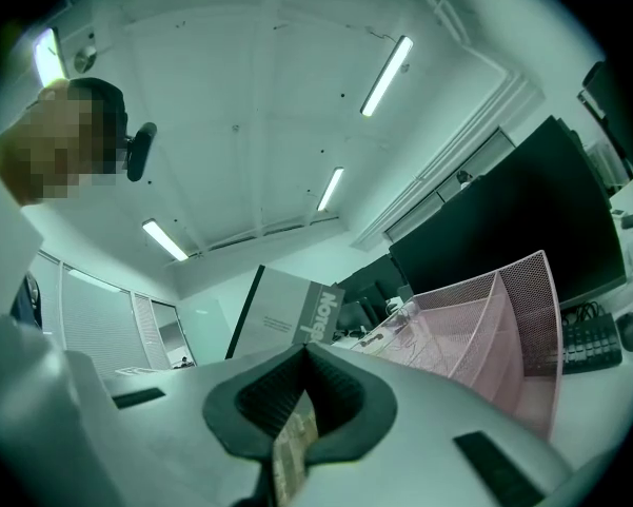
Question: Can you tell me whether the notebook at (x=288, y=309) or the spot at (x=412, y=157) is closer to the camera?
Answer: notebook at (x=288, y=309)

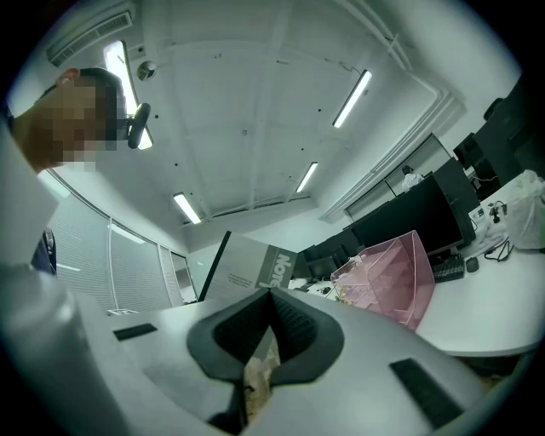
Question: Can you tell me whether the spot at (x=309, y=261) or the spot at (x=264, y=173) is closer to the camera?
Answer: spot at (x=309, y=261)

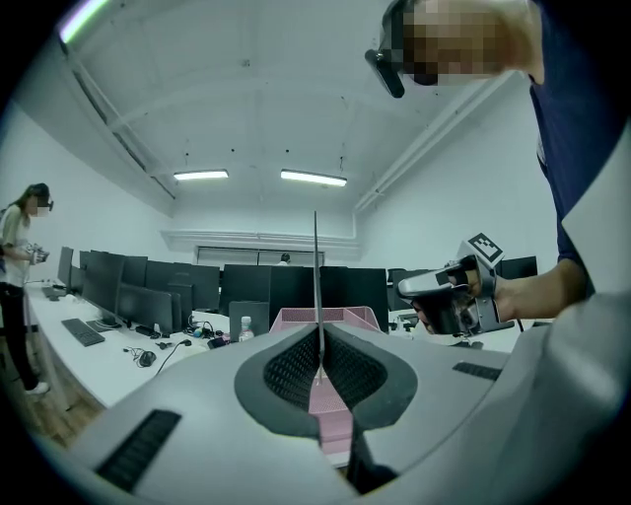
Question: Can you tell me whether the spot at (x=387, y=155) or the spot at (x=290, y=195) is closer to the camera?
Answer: spot at (x=387, y=155)

